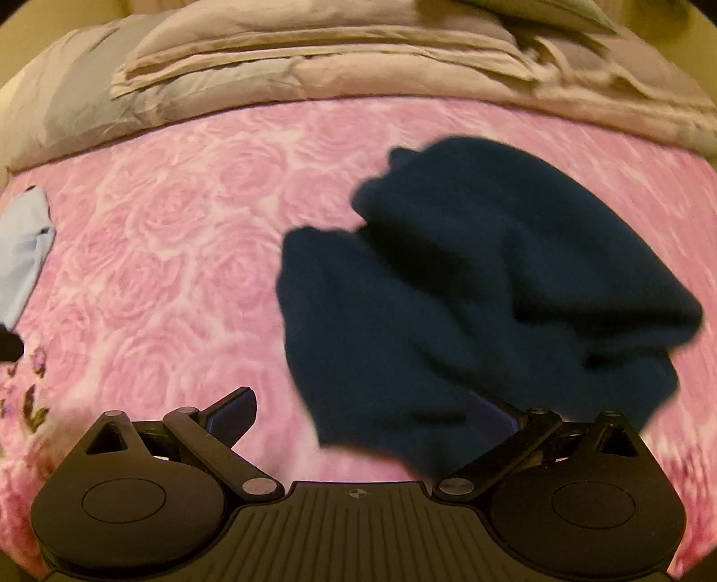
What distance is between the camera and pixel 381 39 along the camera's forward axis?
0.390 m

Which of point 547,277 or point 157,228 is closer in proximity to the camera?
point 547,277

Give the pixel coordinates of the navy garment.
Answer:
(471, 291)

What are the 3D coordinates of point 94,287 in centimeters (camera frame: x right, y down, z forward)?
(-33.0, -2.9, 32.3)

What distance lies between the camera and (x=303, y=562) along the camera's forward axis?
3.9 centimetres

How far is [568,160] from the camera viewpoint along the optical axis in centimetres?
40.6

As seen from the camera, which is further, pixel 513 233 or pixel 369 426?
pixel 369 426

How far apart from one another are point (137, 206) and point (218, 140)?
0.163 metres

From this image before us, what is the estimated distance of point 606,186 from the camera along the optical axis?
0.382 meters

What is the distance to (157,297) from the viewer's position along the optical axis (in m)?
0.308

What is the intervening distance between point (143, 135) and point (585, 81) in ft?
2.748

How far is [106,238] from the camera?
363mm

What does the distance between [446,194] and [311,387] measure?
0.559 ft

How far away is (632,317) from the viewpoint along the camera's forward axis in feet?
0.586

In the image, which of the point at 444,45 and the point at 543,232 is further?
the point at 444,45

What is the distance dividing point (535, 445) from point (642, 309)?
0.616 feet

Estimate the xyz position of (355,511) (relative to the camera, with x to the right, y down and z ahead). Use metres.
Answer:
(0.000, 0.036, 0.051)

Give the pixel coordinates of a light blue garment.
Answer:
[22,250]

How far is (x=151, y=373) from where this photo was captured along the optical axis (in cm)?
26.7
